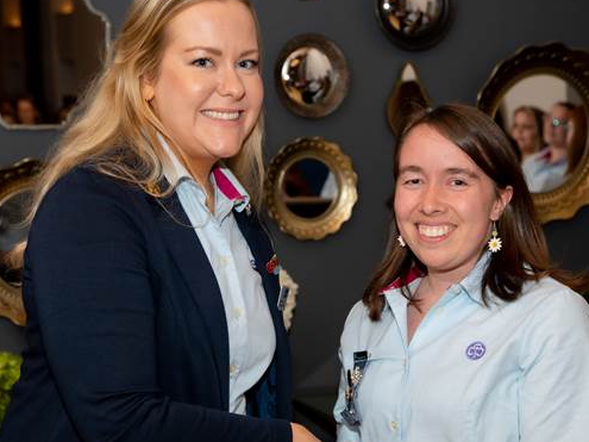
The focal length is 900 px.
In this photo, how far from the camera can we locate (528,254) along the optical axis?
1713 millimetres

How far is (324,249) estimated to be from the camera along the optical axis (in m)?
3.65

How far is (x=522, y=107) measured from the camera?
3.84 metres

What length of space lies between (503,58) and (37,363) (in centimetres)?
286

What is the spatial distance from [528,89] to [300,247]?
1.21 meters

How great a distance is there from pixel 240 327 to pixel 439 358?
0.37 metres

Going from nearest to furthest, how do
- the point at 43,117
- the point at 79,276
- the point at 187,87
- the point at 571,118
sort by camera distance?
the point at 79,276 → the point at 187,87 → the point at 43,117 → the point at 571,118

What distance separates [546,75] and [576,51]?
161 mm

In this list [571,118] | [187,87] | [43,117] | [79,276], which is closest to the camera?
[79,276]

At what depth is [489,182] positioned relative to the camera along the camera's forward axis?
1.67 meters

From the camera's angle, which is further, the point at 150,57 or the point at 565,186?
the point at 565,186

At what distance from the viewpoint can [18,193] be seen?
3191mm

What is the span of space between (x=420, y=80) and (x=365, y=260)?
78 centimetres

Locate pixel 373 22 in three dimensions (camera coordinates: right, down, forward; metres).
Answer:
(0.32, -0.81, 3.65)

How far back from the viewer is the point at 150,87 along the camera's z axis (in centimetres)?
162

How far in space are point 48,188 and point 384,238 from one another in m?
2.35

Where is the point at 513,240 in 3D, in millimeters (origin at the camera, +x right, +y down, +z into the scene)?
(424, 37, 1727)

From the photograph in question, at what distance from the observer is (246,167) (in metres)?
1.96

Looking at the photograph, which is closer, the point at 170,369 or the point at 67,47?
the point at 170,369

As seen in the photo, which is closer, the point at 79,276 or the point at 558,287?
the point at 79,276

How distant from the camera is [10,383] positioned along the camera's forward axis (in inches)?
114

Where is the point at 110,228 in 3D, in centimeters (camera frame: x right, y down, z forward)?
(-28, 1, 139)

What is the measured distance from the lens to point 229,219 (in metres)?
1.77
